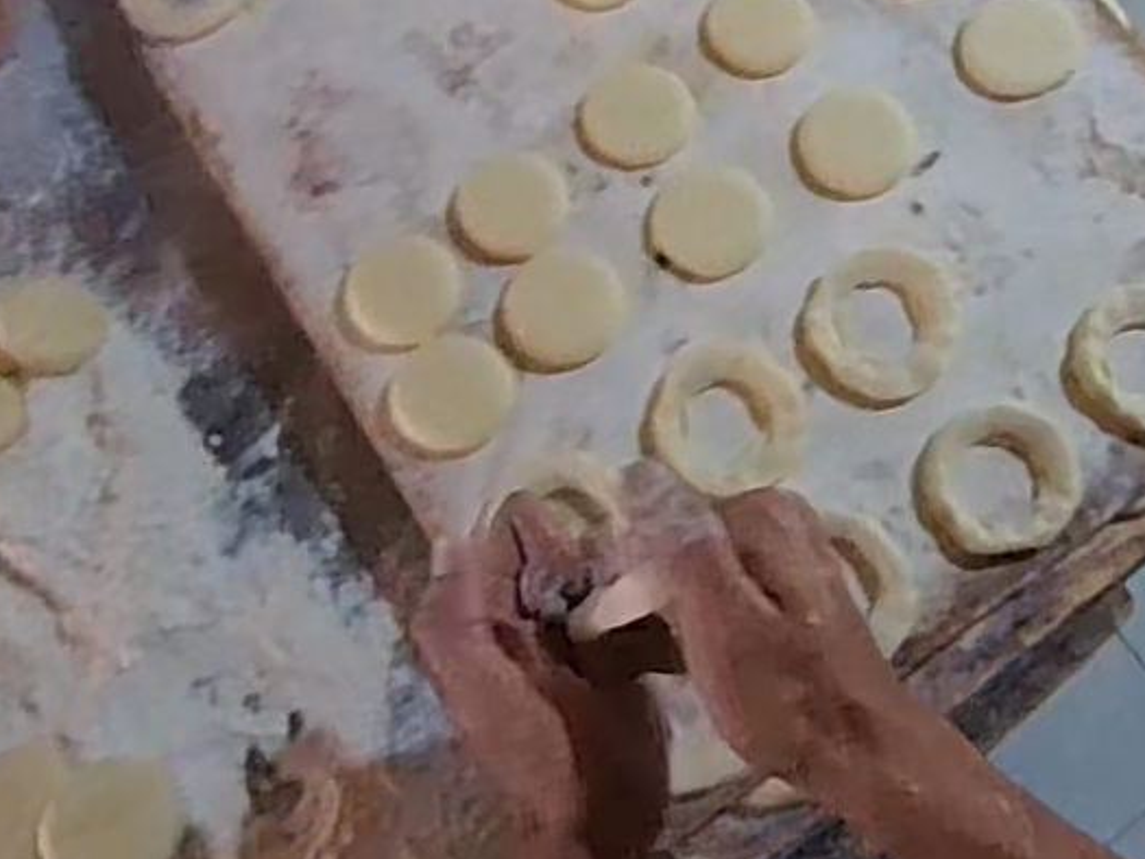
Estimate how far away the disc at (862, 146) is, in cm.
59.8
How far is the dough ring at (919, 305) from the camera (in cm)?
56.3
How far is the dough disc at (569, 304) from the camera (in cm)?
56.0
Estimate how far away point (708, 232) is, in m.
0.578
